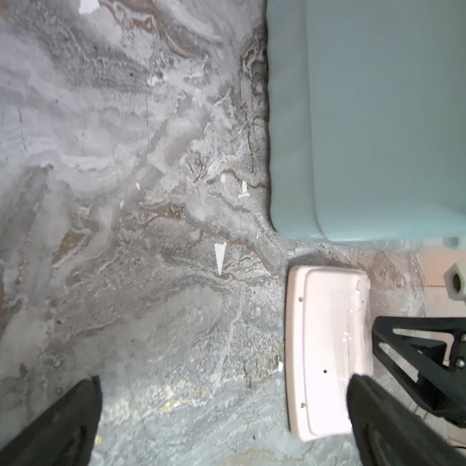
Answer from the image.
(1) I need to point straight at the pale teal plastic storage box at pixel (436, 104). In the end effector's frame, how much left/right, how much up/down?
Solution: 8.8cm to the right, 8.6cm up
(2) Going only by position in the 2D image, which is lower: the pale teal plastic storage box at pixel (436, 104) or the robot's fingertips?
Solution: the robot's fingertips
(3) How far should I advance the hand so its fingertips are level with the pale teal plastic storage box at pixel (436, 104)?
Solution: 5.8cm
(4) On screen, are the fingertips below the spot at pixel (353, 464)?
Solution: no
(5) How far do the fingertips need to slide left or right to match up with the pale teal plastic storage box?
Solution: 8.8cm to the right
